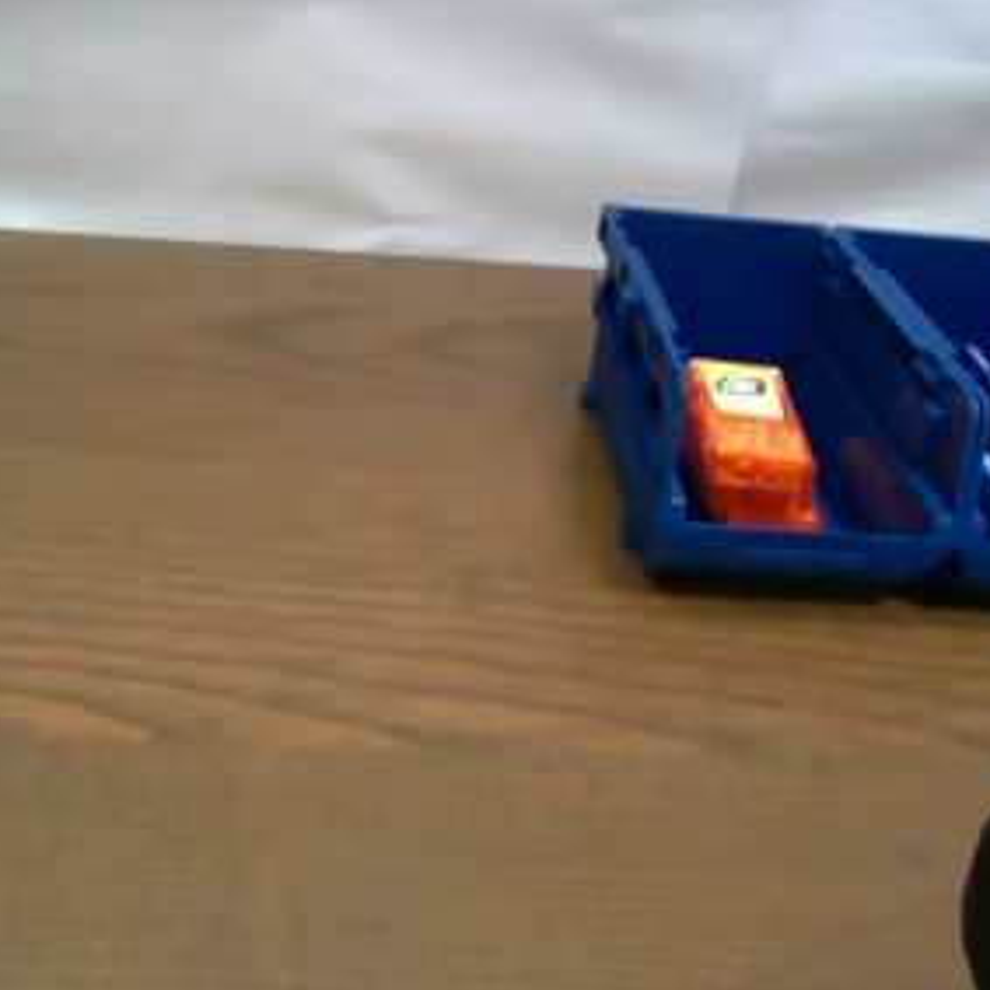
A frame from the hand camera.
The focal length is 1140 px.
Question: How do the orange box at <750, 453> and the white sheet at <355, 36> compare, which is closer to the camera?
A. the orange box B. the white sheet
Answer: A. the orange box

